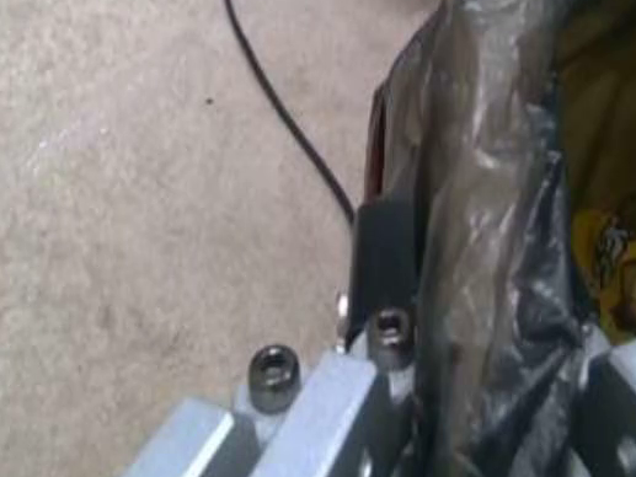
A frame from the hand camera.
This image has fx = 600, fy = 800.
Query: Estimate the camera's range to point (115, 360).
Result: It's 42.8 cm away.
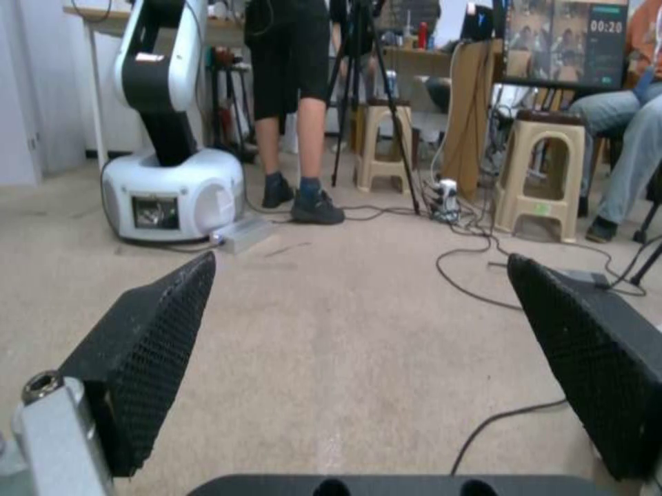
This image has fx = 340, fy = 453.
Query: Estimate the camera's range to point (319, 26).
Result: It's 121.4 cm away.
